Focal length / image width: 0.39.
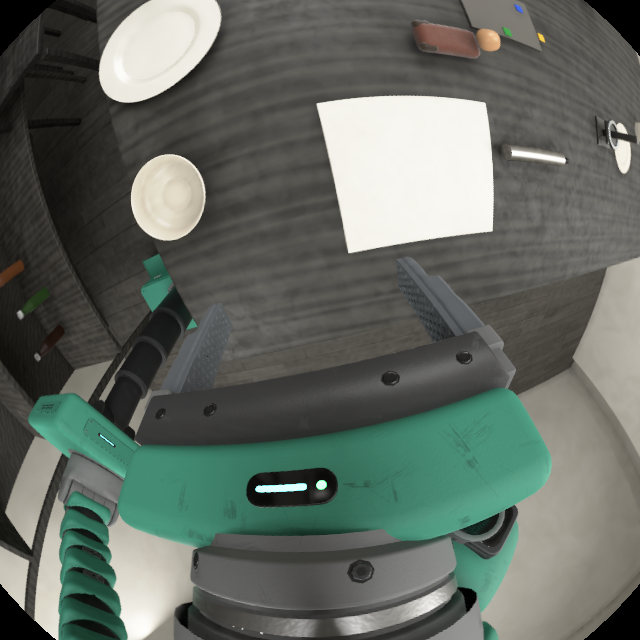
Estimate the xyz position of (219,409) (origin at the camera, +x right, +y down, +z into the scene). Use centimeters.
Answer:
(-2.8, 2.5, 6.3)

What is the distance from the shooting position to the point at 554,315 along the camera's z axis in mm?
1598

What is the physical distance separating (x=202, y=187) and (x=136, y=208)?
0.14m

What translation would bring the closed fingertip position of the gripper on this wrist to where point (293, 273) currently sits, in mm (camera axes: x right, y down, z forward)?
(-44, -74, 323)

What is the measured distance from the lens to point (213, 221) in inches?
15.82

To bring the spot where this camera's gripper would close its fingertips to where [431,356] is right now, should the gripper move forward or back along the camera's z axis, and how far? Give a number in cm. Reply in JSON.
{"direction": "back", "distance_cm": 9.1}

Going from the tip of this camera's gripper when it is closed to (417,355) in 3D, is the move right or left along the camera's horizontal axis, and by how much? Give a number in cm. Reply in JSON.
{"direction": "right", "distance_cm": 3.3}

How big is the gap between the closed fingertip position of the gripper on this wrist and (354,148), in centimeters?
33.4

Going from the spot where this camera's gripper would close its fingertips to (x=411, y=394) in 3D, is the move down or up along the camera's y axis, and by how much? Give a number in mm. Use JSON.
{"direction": "down", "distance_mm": 33}

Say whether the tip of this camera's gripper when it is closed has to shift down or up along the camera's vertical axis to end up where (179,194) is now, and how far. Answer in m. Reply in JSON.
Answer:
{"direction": "up", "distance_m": 0.207}

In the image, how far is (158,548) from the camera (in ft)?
3.51

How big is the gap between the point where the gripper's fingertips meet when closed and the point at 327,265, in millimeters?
330

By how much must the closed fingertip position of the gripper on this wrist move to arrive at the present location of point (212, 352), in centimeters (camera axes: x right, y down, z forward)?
(-5.2, 3.4, -2.4)

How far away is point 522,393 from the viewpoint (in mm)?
2265

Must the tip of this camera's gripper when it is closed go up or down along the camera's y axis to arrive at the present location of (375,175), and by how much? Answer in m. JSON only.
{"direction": "up", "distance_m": 0.230}

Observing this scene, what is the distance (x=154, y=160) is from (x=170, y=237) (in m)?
0.14

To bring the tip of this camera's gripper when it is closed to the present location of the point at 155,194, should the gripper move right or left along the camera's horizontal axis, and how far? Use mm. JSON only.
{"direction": "left", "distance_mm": 292}

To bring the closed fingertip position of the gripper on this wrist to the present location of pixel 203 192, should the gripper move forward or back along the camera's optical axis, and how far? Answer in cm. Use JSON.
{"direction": "forward", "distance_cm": 17.4}

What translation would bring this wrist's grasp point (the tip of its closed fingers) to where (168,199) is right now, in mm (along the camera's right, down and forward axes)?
(-268, -203, 208)

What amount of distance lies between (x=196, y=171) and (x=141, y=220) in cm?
14.2
